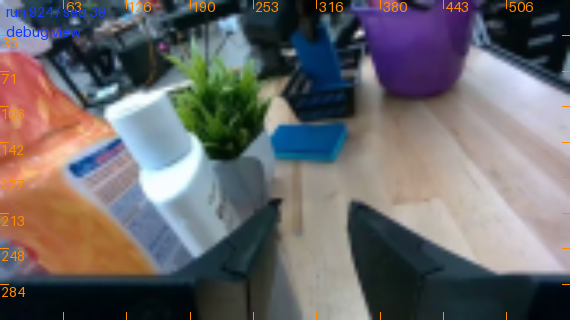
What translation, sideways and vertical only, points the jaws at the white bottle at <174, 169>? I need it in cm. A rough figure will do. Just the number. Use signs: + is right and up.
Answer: [-6, 1]
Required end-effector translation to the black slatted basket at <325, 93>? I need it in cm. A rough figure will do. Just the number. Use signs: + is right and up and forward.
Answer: [4, 1, 31]
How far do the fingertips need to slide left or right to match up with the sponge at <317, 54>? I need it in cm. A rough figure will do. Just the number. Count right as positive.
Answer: 3
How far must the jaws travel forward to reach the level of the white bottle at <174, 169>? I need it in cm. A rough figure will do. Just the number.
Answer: 2
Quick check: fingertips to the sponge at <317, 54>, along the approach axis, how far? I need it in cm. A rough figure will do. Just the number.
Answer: 38
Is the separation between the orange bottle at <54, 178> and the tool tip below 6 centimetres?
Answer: no
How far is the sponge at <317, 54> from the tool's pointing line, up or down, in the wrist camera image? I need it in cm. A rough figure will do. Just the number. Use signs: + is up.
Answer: 6
